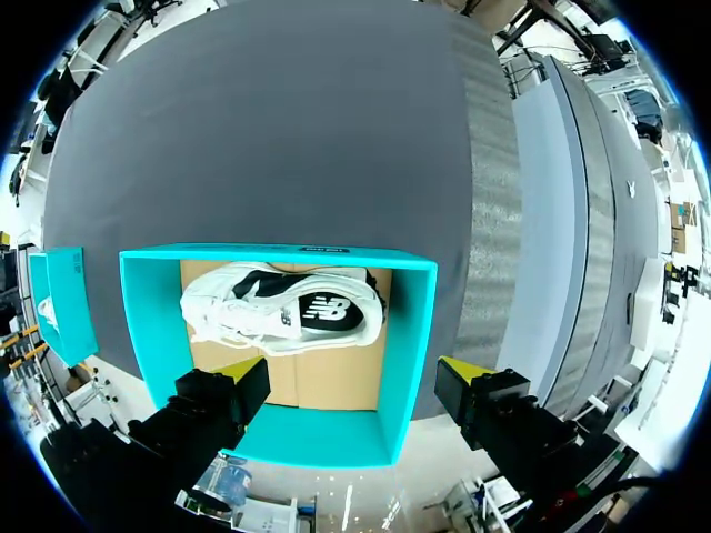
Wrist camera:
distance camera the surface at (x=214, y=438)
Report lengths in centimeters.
5.0 centimeters
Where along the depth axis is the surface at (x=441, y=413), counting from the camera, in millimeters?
402 millimeters
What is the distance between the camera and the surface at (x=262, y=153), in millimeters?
307 millimeters
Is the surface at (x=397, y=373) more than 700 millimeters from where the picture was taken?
No
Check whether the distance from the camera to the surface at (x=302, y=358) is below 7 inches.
No
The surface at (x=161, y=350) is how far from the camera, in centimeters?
25.8 centimeters
